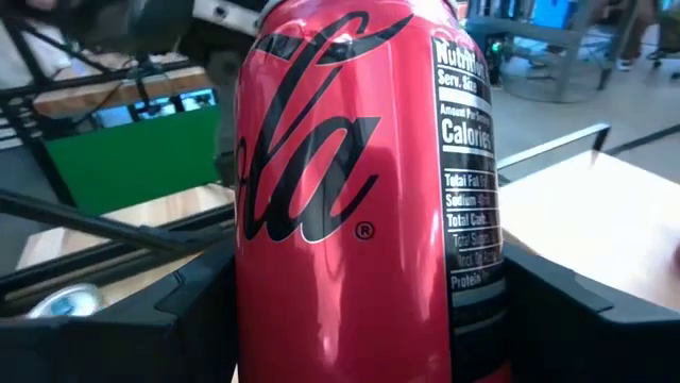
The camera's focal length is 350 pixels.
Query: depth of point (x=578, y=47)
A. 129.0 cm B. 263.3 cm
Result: B
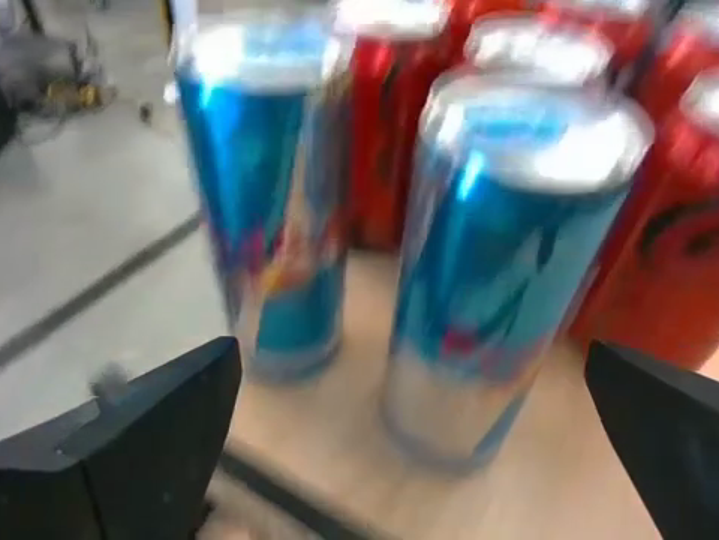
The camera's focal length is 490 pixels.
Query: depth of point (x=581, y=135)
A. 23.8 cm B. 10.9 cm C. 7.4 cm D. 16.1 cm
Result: B
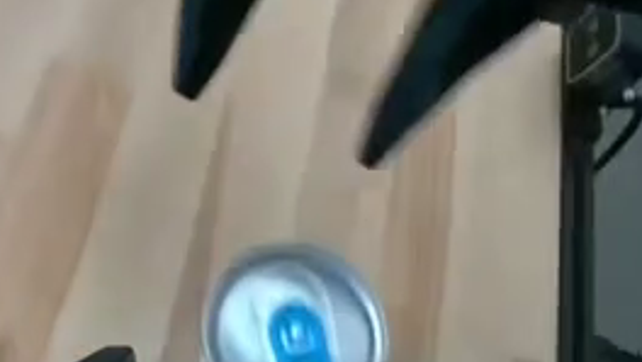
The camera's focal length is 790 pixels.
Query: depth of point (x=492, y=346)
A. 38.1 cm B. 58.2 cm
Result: A
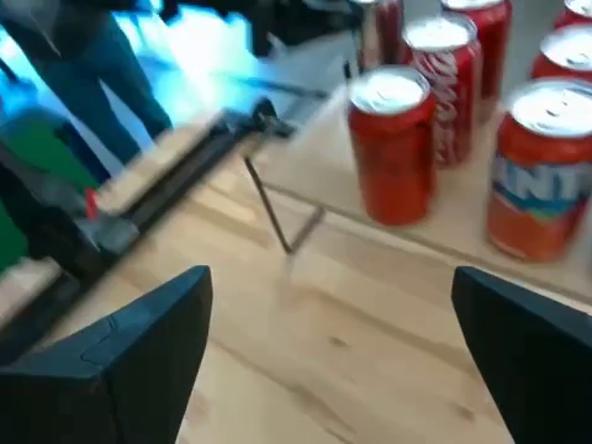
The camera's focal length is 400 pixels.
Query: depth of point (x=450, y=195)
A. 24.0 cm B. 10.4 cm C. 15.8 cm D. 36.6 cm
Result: D
